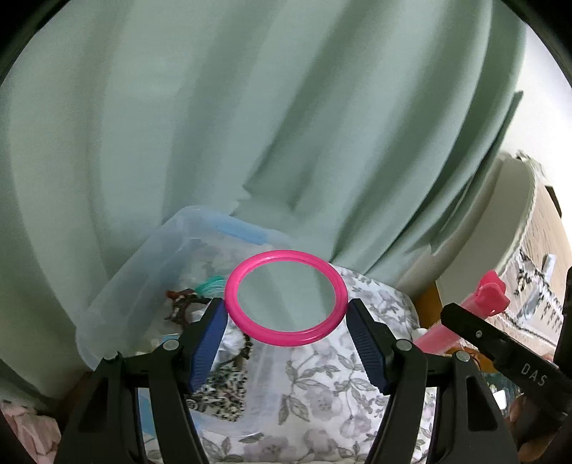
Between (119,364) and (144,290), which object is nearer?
(119,364)

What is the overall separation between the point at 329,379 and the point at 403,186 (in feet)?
1.36

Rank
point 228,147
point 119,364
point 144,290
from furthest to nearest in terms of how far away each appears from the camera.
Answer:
point 228,147
point 144,290
point 119,364

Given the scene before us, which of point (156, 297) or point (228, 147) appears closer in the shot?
point (156, 297)

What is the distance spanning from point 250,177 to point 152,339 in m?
0.41

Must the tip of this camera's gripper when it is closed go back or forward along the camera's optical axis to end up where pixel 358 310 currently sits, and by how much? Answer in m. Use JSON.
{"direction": "back", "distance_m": 0.027}

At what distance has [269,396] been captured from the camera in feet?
0.96

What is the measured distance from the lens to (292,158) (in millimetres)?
448

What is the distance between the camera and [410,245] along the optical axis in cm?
51.2

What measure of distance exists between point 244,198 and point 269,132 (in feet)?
0.64

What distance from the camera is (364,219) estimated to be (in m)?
0.50

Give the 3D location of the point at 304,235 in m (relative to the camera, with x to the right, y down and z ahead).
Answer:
(0.050, -0.025, 0.568)

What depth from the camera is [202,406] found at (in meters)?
0.16

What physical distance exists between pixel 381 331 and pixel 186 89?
1.451 feet

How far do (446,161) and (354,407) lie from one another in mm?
547

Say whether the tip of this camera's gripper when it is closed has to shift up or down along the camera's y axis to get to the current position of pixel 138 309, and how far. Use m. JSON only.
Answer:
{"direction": "down", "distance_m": 0.052}

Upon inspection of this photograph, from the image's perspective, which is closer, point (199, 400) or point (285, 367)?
point (199, 400)

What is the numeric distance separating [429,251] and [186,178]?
25.83 inches

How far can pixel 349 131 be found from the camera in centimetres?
38.1

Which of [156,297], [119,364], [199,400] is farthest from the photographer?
[156,297]

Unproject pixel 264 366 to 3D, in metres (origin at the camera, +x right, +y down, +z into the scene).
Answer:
(-0.034, 0.207, 0.335)

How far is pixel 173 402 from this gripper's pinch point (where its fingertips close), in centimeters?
9.0

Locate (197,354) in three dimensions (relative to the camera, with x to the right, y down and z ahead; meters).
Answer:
(-0.035, 0.044, 0.075)

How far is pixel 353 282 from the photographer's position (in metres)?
0.59

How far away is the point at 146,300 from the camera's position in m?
0.26

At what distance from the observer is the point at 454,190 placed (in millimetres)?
383

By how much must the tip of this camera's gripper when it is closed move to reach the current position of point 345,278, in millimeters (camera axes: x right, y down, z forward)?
(171, 58, 466)
